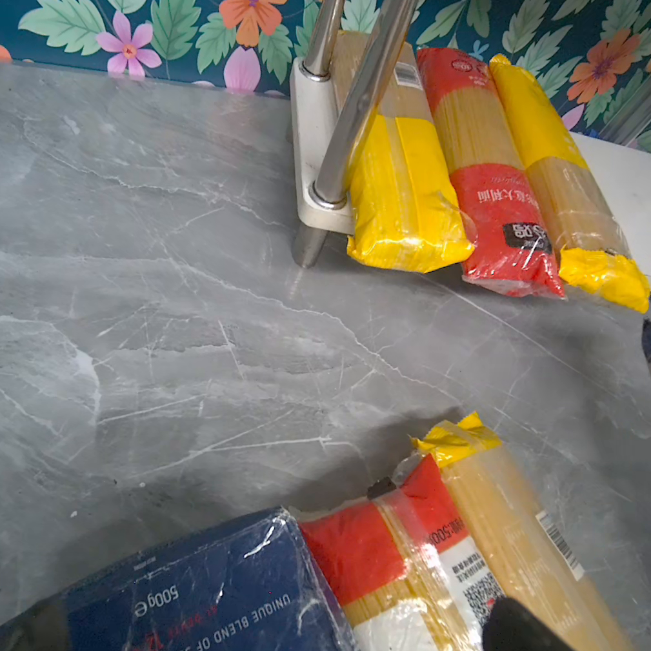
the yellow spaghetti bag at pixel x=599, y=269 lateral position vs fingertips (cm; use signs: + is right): 23.8
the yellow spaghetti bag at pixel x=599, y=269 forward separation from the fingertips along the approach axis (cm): 26.1
